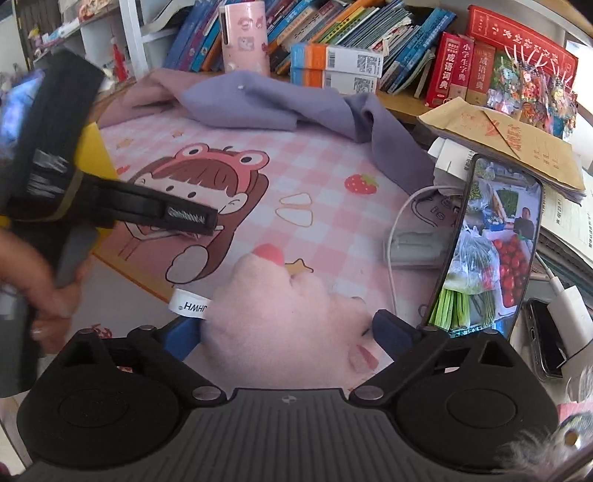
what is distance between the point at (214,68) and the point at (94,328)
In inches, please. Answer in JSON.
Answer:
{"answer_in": 22.5}
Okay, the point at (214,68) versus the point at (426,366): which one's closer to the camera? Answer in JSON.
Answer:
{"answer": "point at (426,366)"}
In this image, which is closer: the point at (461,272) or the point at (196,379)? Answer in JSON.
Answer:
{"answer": "point at (196,379)"}
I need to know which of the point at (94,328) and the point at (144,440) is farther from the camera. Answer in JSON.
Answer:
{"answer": "point at (94,328)"}
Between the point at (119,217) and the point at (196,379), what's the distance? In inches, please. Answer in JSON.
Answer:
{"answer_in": 3.6}
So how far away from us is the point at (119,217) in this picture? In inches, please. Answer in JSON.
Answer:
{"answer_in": 4.5}
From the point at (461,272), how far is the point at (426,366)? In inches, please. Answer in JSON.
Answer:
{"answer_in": 5.5}
